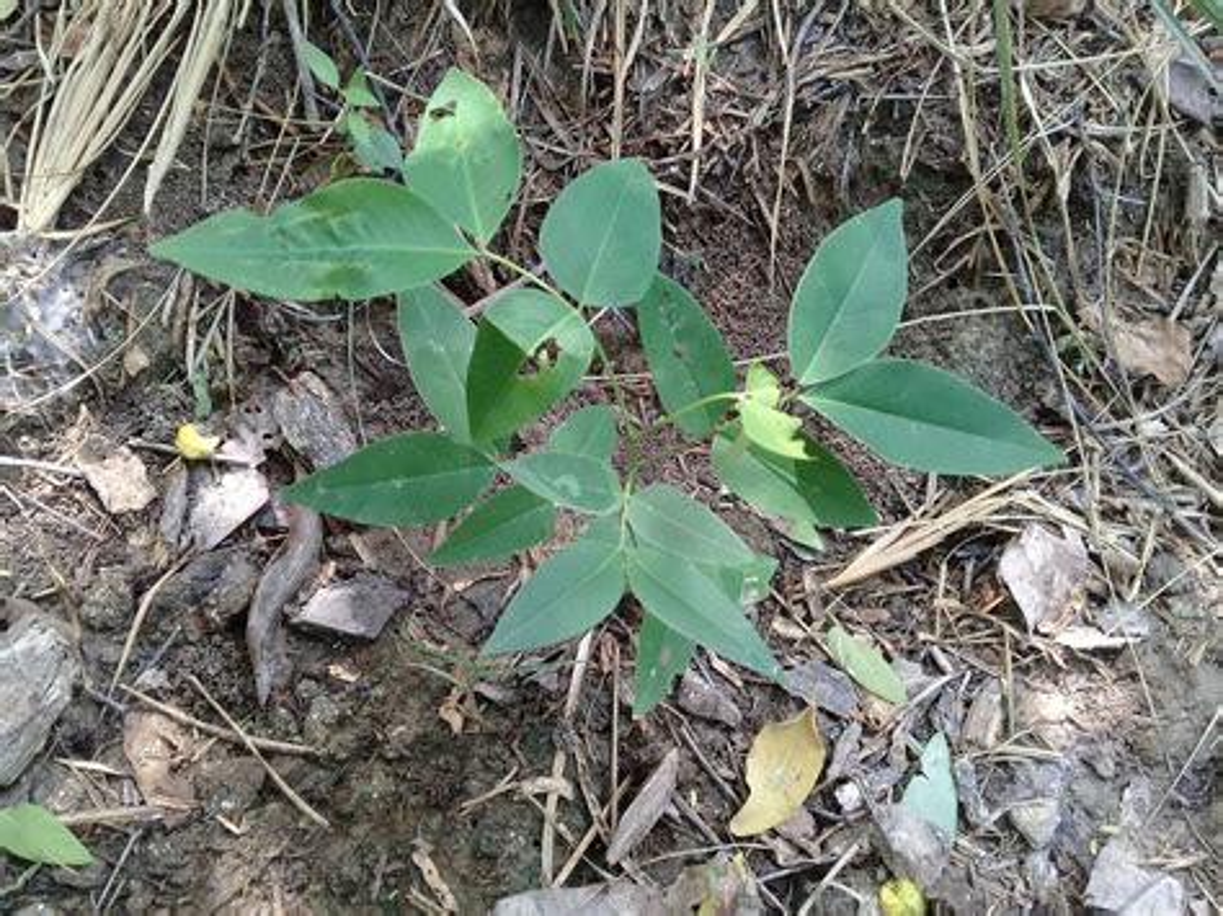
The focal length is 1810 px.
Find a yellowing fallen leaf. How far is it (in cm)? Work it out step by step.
Position in the image: (780, 772)
Endpoints: (749, 834), (814, 708)
Span in pixels = sqrt((814 - 749)^2 + (834 - 708)^2) = 142 px
Actual span: about 3.9 cm
Distance = focal length * actual span / span in pixels = 1810 * 3.9 / 142 = 49.7 cm
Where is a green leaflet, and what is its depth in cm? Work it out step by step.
Position in the image: (323, 243)
Endpoints: (150, 251), (460, 238)
Span in pixels = sqrt((460 - 150)^2 + (251 - 238)^2) = 310 px
Actual span: about 6.5 cm
Distance = focal length * actual span / span in pixels = 1810 * 6.5 / 310 = 38.0 cm
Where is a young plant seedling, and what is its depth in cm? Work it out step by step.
Position in the image: (556, 365)
Endpoints: (184, 233), (1059, 458)
Span in pixels = sqrt((1059 - 184)^2 + (458 - 233)^2) = 903 px
Actual span: about 20.0 cm
Distance = focal length * actual span / span in pixels = 1810 * 20.0 / 903 = 40.1 cm
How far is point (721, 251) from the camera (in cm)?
57.1
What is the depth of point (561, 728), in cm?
48.6
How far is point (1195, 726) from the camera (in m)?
0.530
